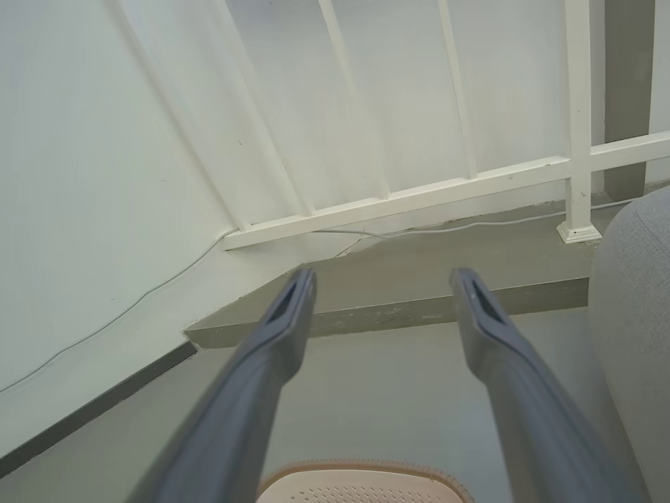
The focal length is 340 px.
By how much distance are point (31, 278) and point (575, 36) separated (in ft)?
3.758

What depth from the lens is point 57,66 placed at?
2.288 feet

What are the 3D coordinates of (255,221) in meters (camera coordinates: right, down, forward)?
(-0.212, -0.080, 0.958)

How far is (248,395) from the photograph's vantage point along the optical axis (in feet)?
0.226

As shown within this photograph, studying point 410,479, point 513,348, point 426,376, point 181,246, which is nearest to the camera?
point 513,348

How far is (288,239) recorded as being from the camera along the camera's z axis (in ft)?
3.367

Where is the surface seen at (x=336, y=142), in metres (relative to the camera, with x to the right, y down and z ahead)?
(0.005, -0.302, 0.953)

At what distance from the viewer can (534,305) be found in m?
0.632

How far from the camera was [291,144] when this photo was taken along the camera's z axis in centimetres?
97.2

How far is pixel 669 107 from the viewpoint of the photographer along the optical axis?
0.641m

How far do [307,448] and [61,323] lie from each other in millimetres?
639

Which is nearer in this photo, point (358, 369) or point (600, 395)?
point (600, 395)

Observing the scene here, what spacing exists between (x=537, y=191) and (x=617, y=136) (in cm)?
21.8

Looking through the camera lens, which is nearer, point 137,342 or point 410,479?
point 410,479

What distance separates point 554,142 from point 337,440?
0.844 meters

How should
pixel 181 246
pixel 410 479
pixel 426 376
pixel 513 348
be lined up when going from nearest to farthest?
pixel 513 348, pixel 410 479, pixel 426 376, pixel 181 246

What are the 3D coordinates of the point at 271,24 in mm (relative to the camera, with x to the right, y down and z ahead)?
(-151, -548, 832)

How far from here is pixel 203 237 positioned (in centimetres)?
91.4

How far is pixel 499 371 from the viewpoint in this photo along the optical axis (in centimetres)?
7.0

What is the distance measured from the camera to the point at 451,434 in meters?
0.519

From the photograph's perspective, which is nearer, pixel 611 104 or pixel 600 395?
pixel 600 395

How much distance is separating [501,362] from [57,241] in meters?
0.946

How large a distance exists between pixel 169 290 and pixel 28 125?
1.455 feet
